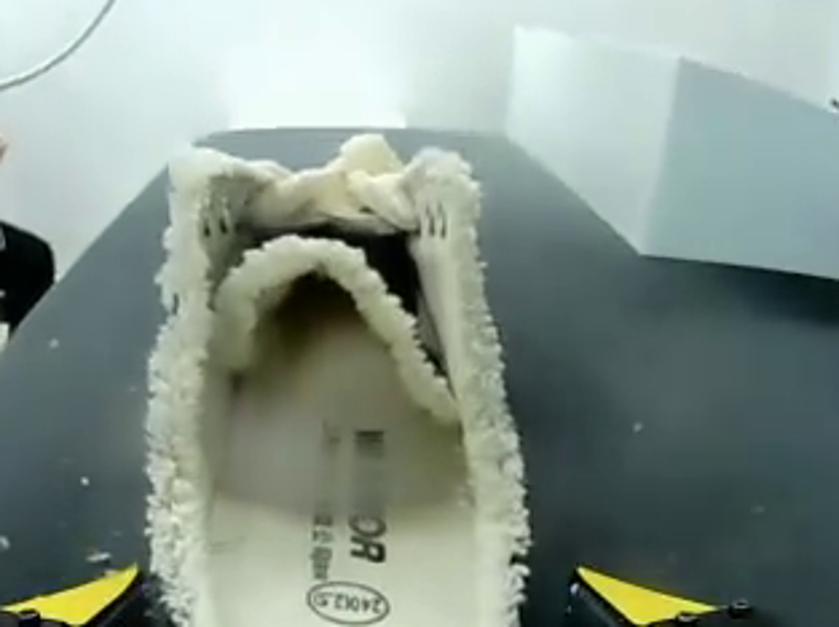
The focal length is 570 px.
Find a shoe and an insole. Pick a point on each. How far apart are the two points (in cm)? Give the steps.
Shoe: pixel (365, 282), depth ≈ 14.0 cm
Insole: pixel (341, 531), depth ≈ 13.1 cm
Offset across the image ≈ 6.0 cm
Depth offset = 14.0 − 13.1 = 0.9 cm
Straight-line distance = √(offset across the image² + depth offset²) = √(6.0² + 0.9²) = 6.1 cm
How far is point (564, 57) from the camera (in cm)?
44.9
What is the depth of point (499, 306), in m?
0.287
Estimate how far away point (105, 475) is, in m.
0.182
